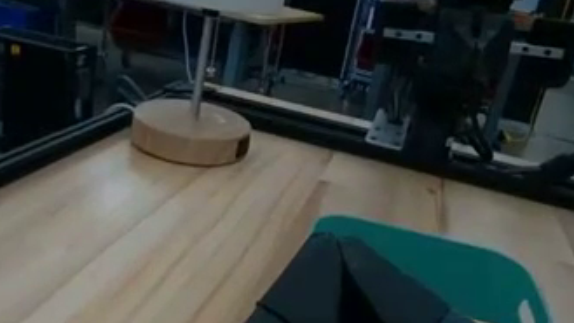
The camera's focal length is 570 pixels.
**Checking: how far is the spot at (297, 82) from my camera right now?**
360.4 cm

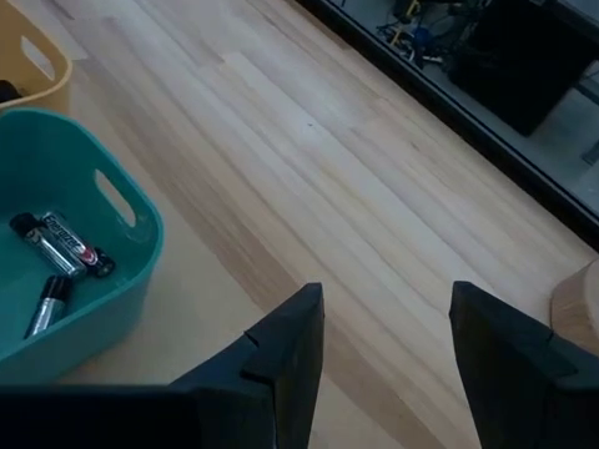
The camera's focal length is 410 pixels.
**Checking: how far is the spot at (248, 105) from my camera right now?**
33.3 cm

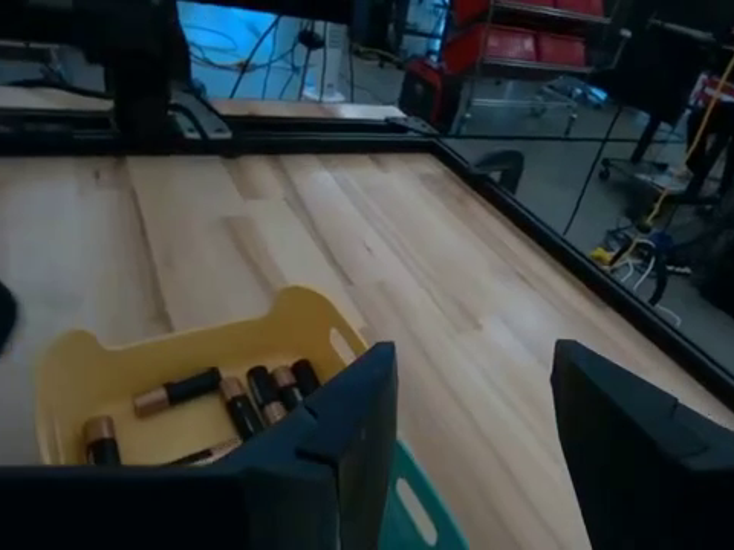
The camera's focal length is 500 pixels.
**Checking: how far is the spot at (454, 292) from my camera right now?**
45.3 cm

